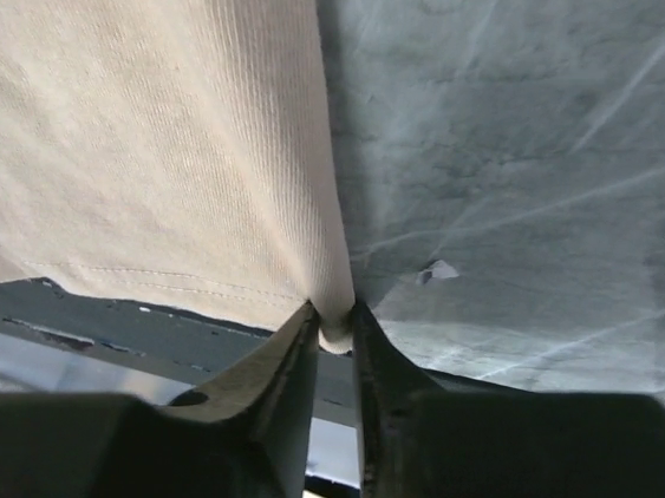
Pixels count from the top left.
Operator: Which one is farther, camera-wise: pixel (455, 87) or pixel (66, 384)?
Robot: Pixel (66, 384).
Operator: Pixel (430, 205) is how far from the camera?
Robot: 9.7 cm.
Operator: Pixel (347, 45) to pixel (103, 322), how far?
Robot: 22.4 cm.
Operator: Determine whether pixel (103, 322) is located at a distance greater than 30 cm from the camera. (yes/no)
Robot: No.
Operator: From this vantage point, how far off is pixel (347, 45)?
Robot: 7.1 cm.
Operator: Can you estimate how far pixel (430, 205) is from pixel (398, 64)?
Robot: 3.4 cm.
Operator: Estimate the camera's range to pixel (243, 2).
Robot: 6.4 cm.
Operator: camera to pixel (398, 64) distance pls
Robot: 7.1 cm.
